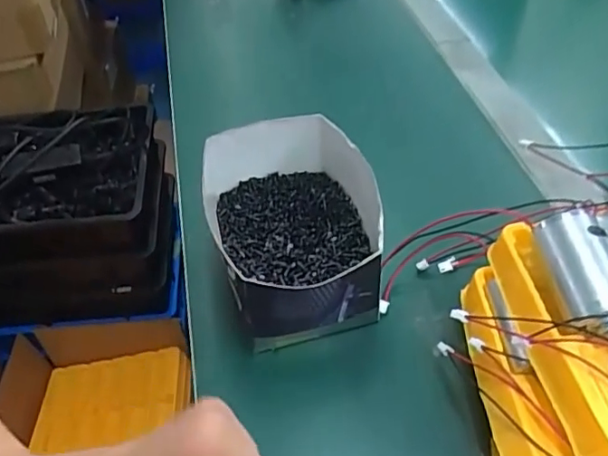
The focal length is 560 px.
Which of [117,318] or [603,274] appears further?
[117,318]

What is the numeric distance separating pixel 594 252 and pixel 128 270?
675mm

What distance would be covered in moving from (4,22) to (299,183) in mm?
593

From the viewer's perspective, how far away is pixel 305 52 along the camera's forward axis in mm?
782

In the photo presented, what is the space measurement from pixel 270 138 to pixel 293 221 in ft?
0.215

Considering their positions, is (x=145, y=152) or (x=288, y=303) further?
(x=145, y=152)

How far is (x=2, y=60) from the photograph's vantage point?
2.682 feet

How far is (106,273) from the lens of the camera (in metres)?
0.824

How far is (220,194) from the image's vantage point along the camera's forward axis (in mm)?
446

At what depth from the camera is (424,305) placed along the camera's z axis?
1.335ft

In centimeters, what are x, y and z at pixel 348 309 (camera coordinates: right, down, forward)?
(2.9, 5.4, 36.8)

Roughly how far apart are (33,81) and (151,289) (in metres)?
0.375

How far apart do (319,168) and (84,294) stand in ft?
1.910

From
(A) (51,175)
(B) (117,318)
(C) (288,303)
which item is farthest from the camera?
(B) (117,318)

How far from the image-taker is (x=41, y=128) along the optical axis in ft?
2.603

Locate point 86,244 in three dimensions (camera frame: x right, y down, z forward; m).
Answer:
(-0.306, 0.024, 0.768)

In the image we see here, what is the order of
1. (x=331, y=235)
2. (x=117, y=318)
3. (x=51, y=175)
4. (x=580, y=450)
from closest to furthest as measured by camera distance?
(x=580, y=450), (x=331, y=235), (x=51, y=175), (x=117, y=318)

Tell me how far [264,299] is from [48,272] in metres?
0.611

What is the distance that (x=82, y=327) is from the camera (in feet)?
2.889

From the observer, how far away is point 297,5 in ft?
2.379

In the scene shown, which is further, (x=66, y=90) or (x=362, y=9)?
(x=66, y=90)

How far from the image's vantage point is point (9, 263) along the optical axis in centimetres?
80.6

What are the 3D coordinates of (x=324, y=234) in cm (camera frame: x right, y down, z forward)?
(1.4, 0.5, 40.9)
